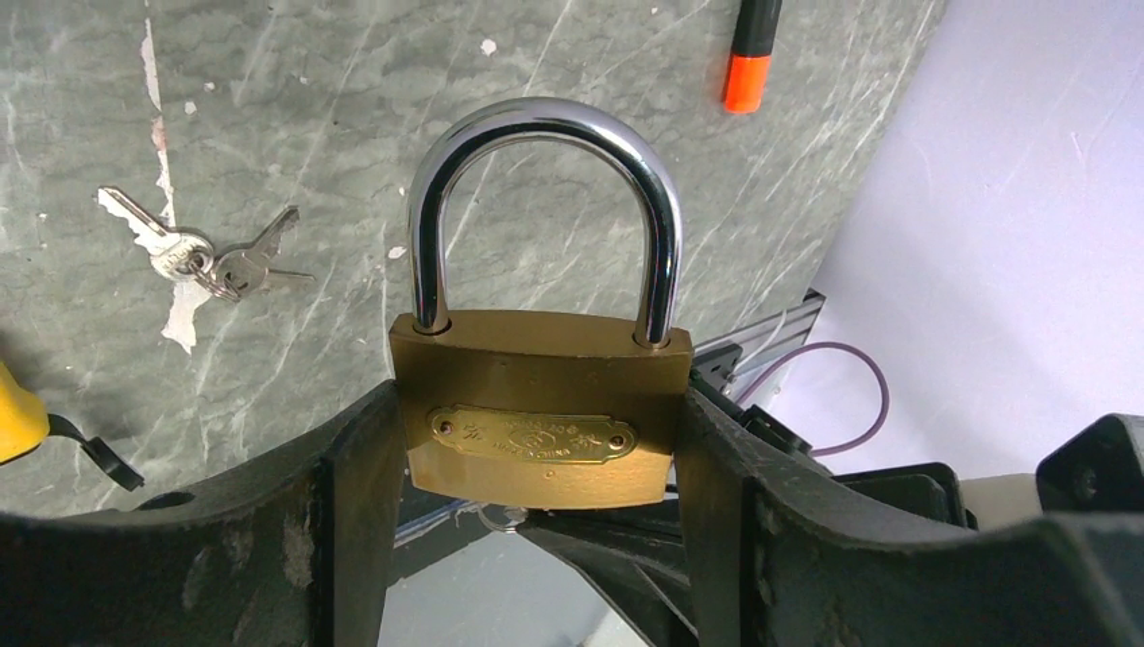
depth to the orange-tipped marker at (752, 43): 32.9 centimetres
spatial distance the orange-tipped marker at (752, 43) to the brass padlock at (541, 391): 28.9 centimetres
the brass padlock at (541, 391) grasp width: 5.5 centimetres
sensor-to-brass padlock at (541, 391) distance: 12.8 centimetres
